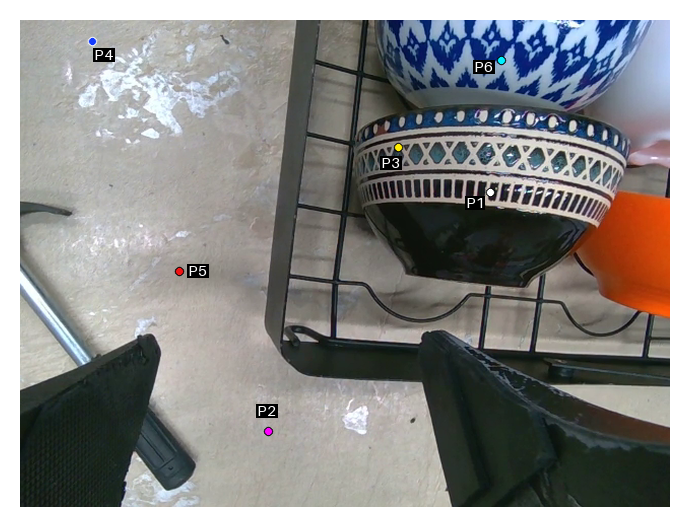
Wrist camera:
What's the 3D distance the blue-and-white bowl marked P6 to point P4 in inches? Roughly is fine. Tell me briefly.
About 7 inches apart.
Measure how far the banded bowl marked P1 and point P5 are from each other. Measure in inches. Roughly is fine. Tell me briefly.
About 6 inches, straight-line.
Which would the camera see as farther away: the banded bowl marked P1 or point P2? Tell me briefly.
point P2
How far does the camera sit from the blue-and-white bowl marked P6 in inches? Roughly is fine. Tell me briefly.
Depth: 6 inches.
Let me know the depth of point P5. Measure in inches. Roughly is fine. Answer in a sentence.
The depth is 9 inches.
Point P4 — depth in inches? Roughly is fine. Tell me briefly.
Around 8 inches.
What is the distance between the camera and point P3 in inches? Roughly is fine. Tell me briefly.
About 6 inches.
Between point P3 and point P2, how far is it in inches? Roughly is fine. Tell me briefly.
About 7 inches, straight-line.
